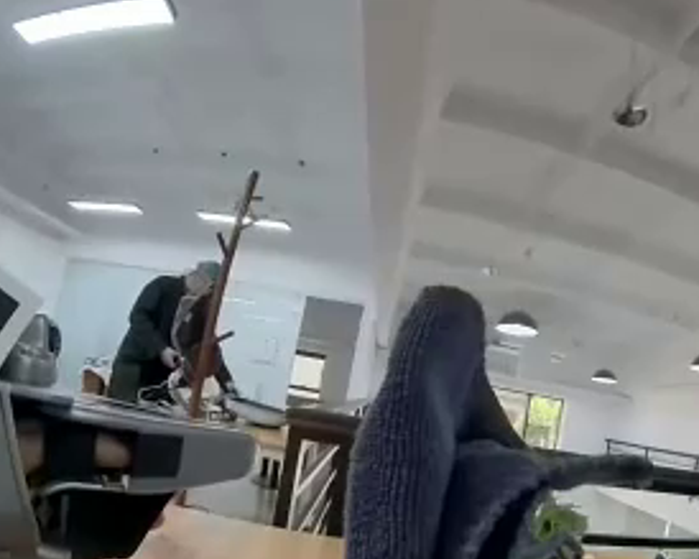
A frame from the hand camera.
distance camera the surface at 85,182 563.9 centimetres
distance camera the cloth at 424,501 6.9 centimetres
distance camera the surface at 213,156 472.3 centimetres
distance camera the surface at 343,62 315.6 centimetres
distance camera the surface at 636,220 370.3 centimetres
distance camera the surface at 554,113 301.1 centimetres
